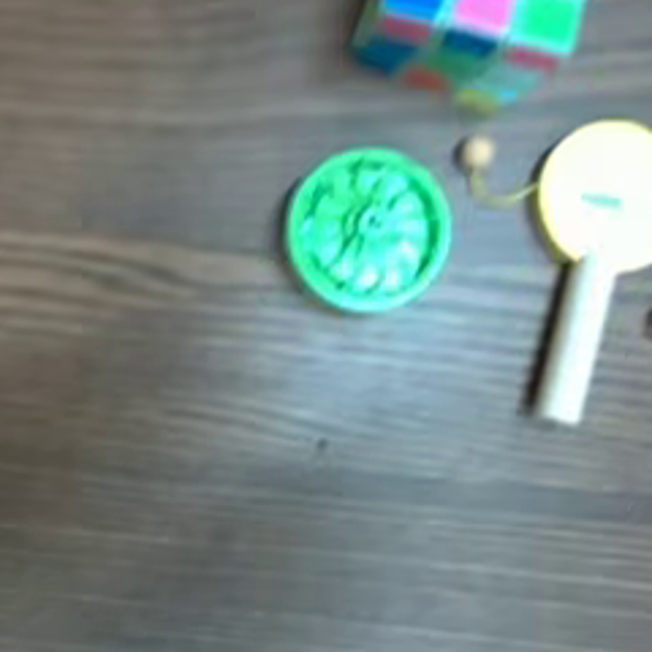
**Question:** If the camera turned away from the white handle by mistake, from which edge of the view would the white handle leave, right or left?
**Answer:** Right.

**Question:** Which direction, right or left in the image, do you nudge the round green ridged disc to move it farther from the white handle?
**Answer:** Left.

**Question:** Suppose someone rolled the multicoloured puzzle cube located at [468, 28] directly at the round green ridged disc. Would it head toward the right or left of the photo?
**Answer:** Left.

